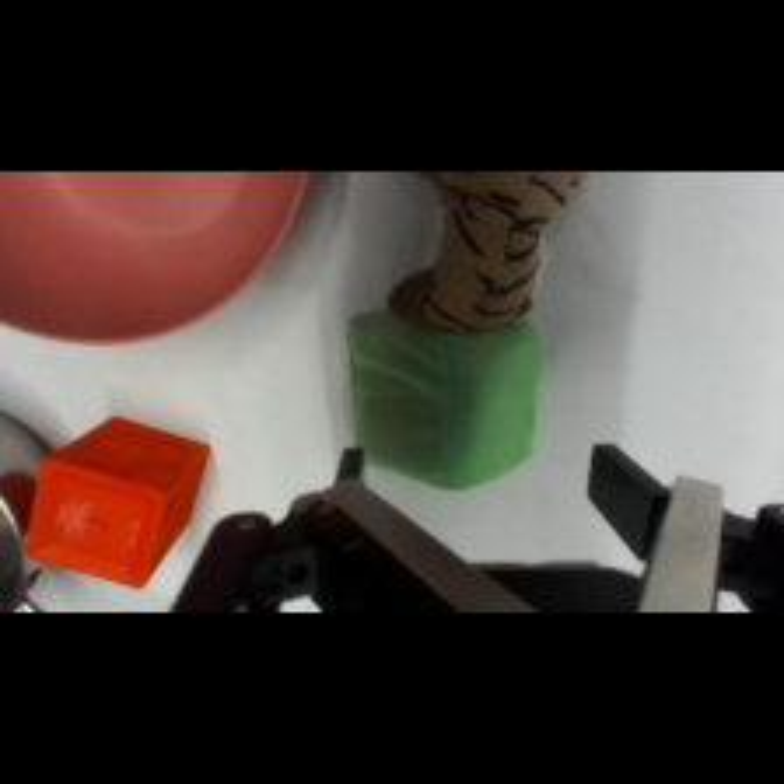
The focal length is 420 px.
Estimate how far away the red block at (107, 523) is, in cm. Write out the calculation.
Actual size ≈ 7.5 cm
Edge pixels: (93, 577), (135, 425)
Apparent size = √((135 - 93)² + (577 - 425)²) = 158 px
Depth = focal length × actual size / apparent size = 420 × 7.5 / 158 = 19.9 cm
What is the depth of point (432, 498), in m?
0.251
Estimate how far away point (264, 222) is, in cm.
17.9
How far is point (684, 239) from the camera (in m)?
0.212
